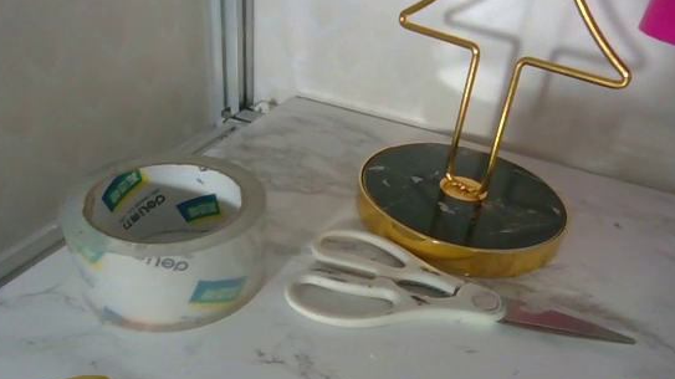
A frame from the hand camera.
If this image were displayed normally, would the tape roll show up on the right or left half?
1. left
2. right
1

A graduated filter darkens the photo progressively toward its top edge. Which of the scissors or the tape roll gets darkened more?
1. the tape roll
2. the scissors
1

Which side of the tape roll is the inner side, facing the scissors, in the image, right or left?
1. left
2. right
2

